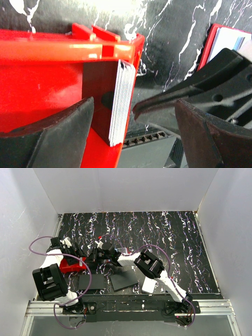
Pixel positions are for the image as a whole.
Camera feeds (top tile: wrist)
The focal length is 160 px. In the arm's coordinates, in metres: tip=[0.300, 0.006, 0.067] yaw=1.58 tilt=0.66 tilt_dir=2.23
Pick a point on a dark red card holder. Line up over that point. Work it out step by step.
Dark red card holder: at (211, 40)
Going straight down, the gripper lands at: (112, 80)
Error right in the image ~ 0.169 m
Error up in the image ~ 0.026 m
Image right, in the arm's axes = (cos(yaw), sin(yaw)) = (cos(1.58), sin(1.58)) = (-0.009, 1.000)
Image up, in the arm's axes = (-sin(yaw), cos(yaw)) = (-1.000, -0.009)
Move = error right * image right + error up * image up = 0.169 * (-0.009, 1.000) + 0.026 * (-1.000, -0.009) = (-0.028, 0.169) m
Goal = tip + move = (0.300, 0.006) + (-0.028, 0.169) = (0.272, 0.175) m
Length of the move = sqrt((-0.028)**2 + 0.169**2) = 0.171 m
Already lined up (within 0.02 m)? 0.171 >= 0.02, so no
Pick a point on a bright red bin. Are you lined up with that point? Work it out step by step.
Bright red bin: at (31, 84)
Going straight down, the gripper lands at: (112, 80)
Error right in the image ~ -0.079 m
Error up in the image ~ 0.018 m (as if seen from straight overhead; perspective puts the point's pixel below the landing spot)
Image right, in the arm's axes = (cos(yaw), sin(yaw)) = (cos(1.58), sin(1.58)) = (-0.009, 1.000)
Image up, in the arm's axes = (-sin(yaw), cos(yaw)) = (-1.000, -0.009)
Move = error right * image right + error up * image up = -0.079 * (-0.009, 1.000) + 0.018 * (-1.000, -0.009) = (-0.017, -0.079) m
Goal = tip + move = (0.300, 0.006) + (-0.017, -0.079) = (0.283, -0.073) m
Length of the move = sqrt((-0.017)**2 + (-0.079)**2) = 0.081 m
Lined up (within 0.02 m)? 0.081 >= 0.02, so no
